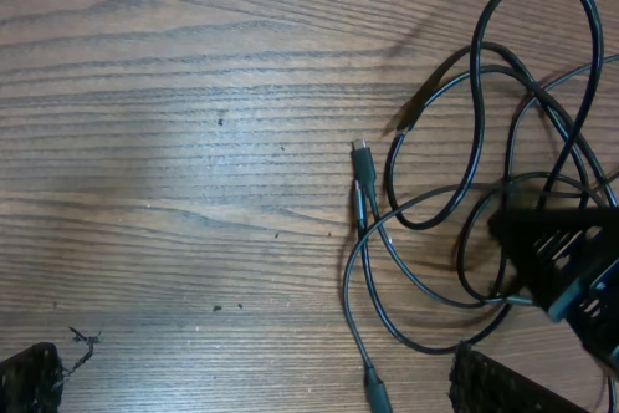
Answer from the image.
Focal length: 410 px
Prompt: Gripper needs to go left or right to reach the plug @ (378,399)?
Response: Right.

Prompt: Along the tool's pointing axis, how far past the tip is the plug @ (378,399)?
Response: About 147 millimeters.

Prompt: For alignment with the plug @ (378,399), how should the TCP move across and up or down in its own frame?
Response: Right by 89 millimeters, down by 184 millimeters.

